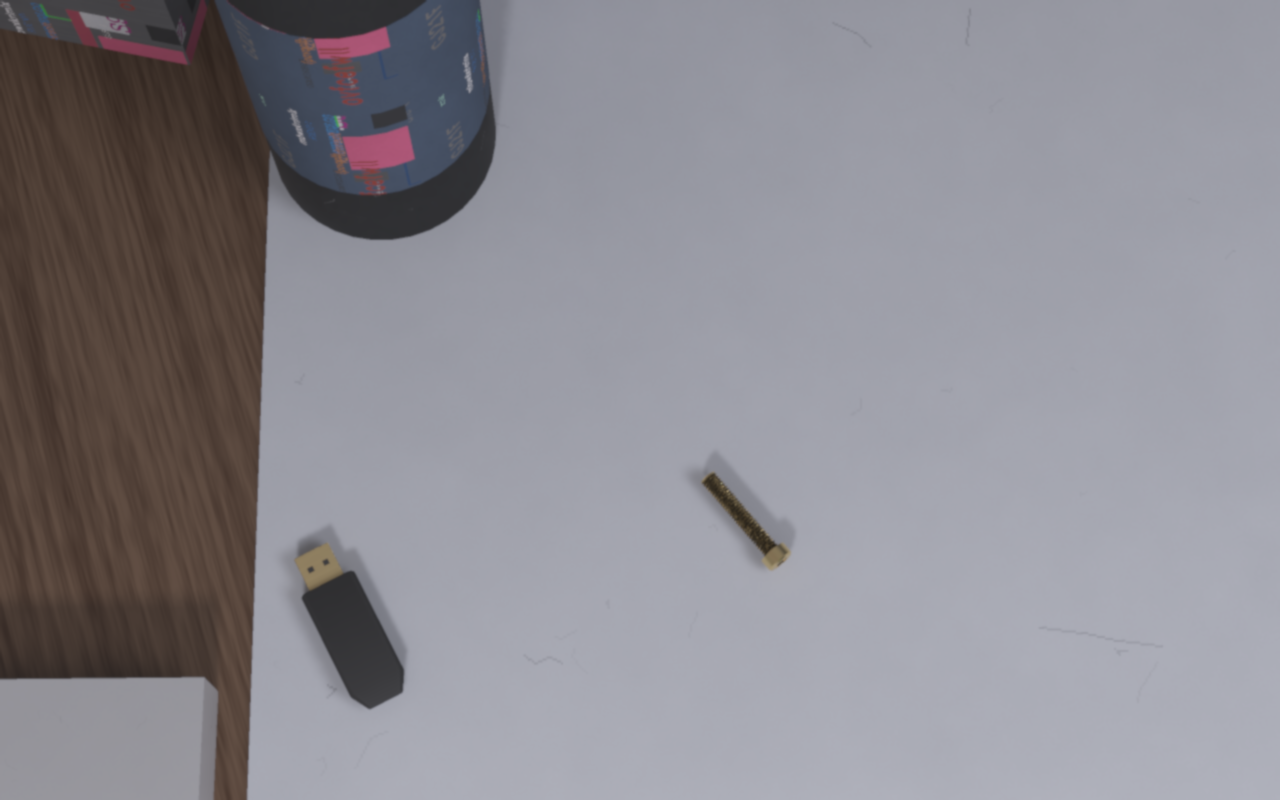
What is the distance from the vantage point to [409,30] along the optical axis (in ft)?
2.05

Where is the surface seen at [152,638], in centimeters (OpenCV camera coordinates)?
(-15.5, 7.6, 71.7)

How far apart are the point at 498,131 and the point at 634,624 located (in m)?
0.18

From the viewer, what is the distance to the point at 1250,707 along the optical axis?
712 mm

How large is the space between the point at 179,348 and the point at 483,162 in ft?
0.39

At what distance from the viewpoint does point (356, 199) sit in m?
0.72

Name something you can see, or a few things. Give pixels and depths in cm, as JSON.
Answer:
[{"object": "USB stick", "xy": [350, 629], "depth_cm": 70.9}]

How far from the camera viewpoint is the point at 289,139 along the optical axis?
0.69m

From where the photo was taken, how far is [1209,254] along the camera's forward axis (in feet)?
2.49

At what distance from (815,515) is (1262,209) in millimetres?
187

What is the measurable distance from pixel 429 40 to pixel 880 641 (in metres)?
0.24

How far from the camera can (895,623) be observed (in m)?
0.72

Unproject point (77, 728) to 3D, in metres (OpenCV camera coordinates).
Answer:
(-0.170, 0.099, 0.683)

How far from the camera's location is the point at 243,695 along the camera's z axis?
2.335 feet

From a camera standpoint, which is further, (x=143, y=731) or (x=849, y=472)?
(x=849, y=472)

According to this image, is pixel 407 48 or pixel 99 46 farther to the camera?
pixel 99 46

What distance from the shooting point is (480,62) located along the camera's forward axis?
69.6 centimetres

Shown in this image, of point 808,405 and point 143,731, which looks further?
point 808,405
